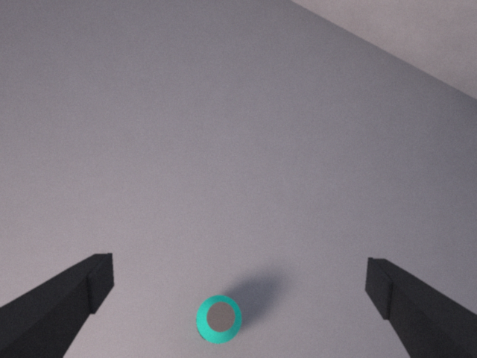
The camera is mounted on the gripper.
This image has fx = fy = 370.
Operator: Please give the horizontal and the vertical move that line up the jaws with the bottle. Reply in plain English.
Robot: Needs 23 mm to the left and 157 mm down to point at the bottle.
Operator: how much left or right till im lined up with the spot at pixel x=340, y=247
Answer in a sentence.
Robot: I'd say 152 mm to the right.
Operator: Along the direction of approach, how far does the bottle lie ahead of the tips? Answer in a sentence.
Robot: That'd be 203 mm.
